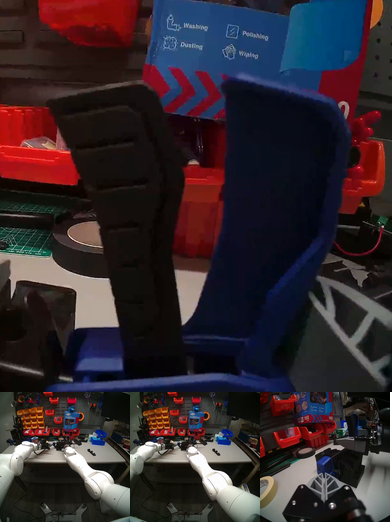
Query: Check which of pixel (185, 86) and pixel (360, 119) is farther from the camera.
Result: Between pixel (185, 86) and pixel (360, 119), the object deeper in the scene is pixel (360, 119).
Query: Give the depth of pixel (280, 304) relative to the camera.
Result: Pixel (280, 304) appears at a camera distance of 75 mm.
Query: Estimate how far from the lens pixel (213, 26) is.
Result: Looking through the camera, pixel (213, 26) is about 233 mm away.
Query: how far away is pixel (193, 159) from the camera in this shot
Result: The estimated depth of pixel (193, 159) from the camera is 297 mm.
